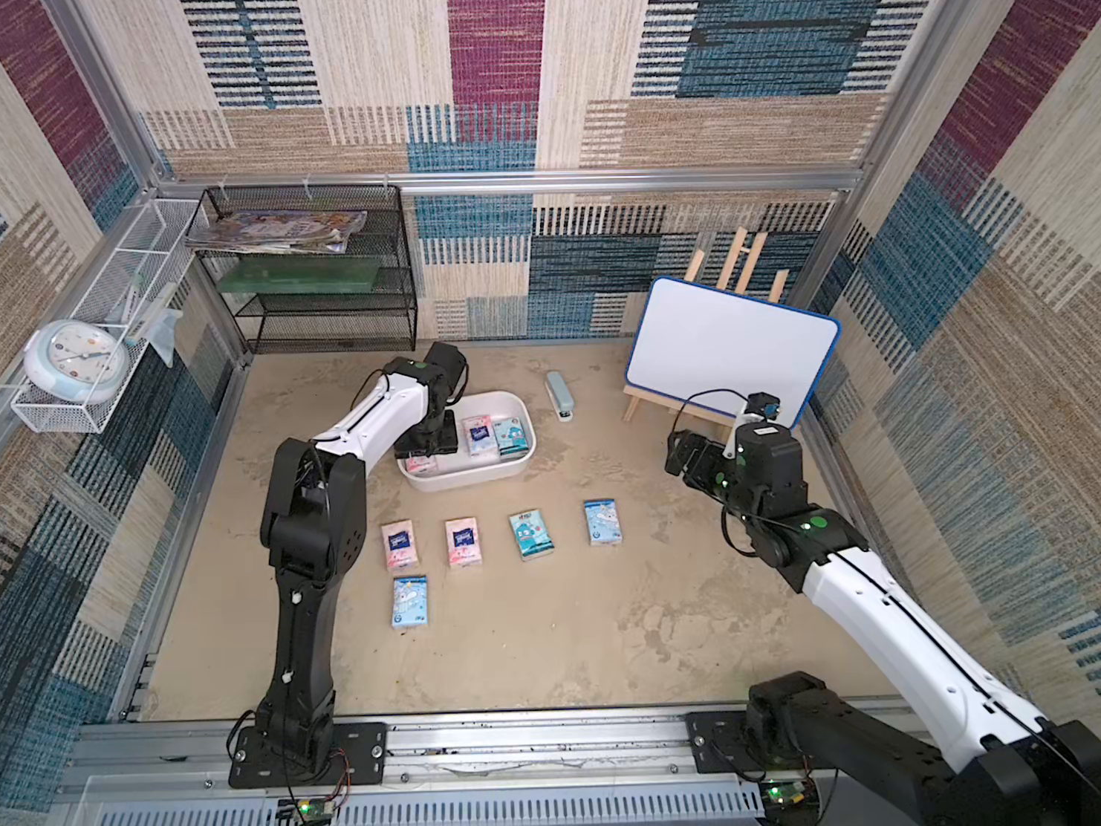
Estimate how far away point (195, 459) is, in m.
1.085
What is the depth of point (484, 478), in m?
0.980
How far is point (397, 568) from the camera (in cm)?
89.8
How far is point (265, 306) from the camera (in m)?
1.160
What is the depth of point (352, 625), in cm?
86.2
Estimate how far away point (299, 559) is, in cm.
57.3
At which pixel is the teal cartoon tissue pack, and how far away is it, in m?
(530, 530), 0.925 m
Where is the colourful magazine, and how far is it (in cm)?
(228, 235), 84.4 cm
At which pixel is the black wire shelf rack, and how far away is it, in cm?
(266, 322), 115.7 cm
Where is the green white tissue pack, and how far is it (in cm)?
(510, 434), 104.1 cm
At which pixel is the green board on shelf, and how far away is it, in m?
(250, 274), 1.002 m
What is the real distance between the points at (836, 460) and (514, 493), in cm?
63.1
